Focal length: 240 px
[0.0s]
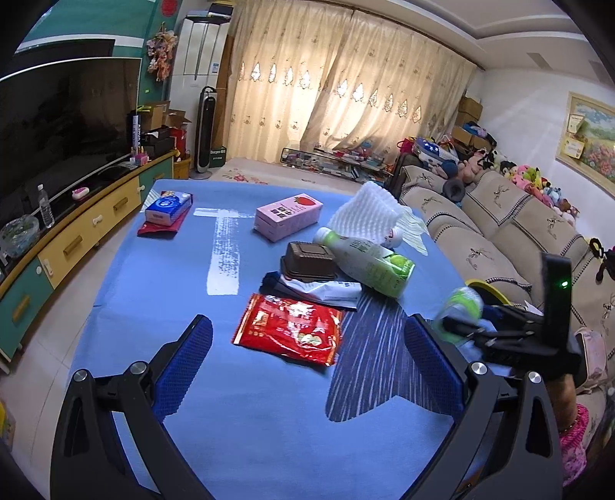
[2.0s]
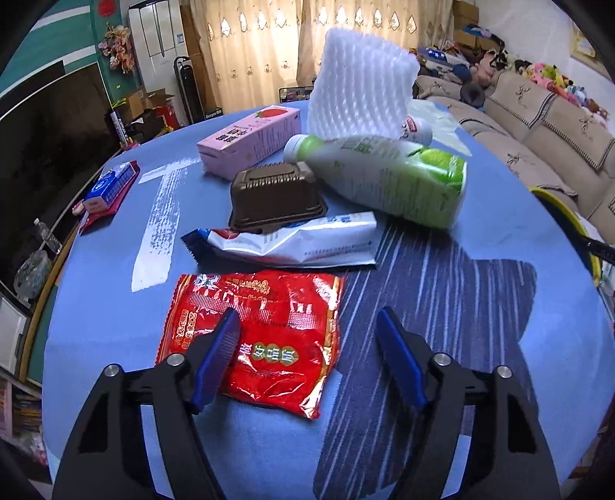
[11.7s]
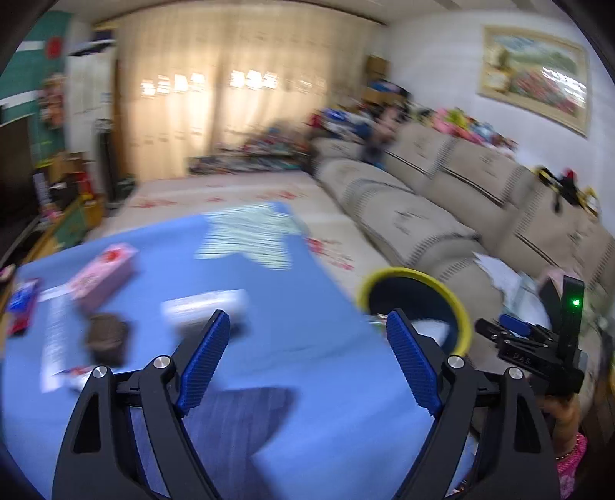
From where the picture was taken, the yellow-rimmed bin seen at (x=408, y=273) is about 46 cm away.
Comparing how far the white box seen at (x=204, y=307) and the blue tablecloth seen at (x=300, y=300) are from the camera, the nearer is the white box.
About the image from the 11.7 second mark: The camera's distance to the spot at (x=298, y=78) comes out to 215 cm.
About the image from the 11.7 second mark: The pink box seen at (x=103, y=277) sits 24 cm from the camera.
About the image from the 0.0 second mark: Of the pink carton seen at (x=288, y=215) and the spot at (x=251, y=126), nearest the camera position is the pink carton seen at (x=288, y=215).
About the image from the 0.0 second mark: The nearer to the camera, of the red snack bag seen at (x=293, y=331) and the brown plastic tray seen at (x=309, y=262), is the red snack bag.
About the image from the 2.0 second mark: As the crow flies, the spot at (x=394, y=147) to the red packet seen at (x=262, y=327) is 14 cm.
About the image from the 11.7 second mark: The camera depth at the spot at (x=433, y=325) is 43 cm.
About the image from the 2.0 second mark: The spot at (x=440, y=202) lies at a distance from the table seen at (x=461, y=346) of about 9 cm.
